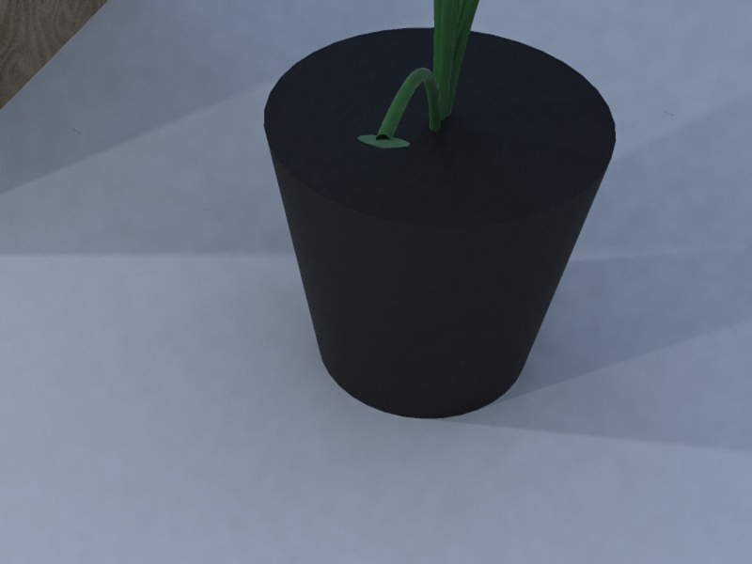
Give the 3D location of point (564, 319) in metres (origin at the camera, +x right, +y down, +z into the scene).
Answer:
(0.080, 0.016, 0.499)

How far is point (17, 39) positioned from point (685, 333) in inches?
14.43

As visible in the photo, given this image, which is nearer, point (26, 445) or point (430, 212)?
point (430, 212)

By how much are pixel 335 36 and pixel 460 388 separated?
0.970ft

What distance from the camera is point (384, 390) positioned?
0.45 meters

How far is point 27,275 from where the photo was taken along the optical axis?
1.673ft

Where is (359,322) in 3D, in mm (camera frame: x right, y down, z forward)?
(-6, 15, 418)

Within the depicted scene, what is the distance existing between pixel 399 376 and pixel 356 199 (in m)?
0.09

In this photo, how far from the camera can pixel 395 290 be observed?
0.40m

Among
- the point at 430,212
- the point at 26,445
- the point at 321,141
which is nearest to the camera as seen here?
the point at 430,212

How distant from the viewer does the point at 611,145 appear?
1.319ft

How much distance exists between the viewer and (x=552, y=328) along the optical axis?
1.621 ft

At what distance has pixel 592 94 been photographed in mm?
426

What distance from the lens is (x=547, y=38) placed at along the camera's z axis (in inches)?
26.51

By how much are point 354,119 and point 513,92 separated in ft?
0.20

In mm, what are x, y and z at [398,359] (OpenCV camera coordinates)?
(8, 28, 426)

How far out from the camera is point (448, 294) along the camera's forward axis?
39.4 centimetres

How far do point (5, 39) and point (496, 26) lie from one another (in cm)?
27.4

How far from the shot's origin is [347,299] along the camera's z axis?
1.351 ft

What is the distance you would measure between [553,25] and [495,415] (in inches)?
12.18

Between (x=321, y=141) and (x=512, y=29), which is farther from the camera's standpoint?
(x=512, y=29)

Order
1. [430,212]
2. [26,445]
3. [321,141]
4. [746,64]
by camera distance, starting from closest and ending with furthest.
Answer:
[430,212] → [321,141] → [26,445] → [746,64]
